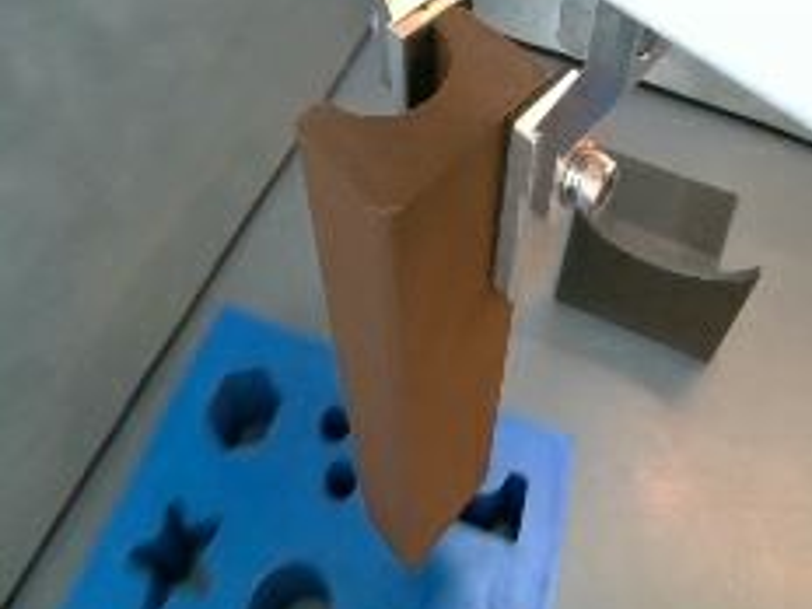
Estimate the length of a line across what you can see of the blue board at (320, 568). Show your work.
Actual span ≈ 22.9 cm
Edge pixels: (103, 537), (550, 601)
Apparent span = √((550 - 103)² + (601 - 537)²) = 452 px
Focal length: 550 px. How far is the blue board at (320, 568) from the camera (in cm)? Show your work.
Depth = focal length × actual span / apparent span = 550 × 22.9 / 452 = 27.9 cm
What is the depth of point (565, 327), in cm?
41.1
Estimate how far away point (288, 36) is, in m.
0.478
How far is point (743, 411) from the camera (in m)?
0.382
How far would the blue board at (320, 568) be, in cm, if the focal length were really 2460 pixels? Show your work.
Depth = focal length × actual span / apparent span = 2460 × 22.9 / 452 = 124.6 cm
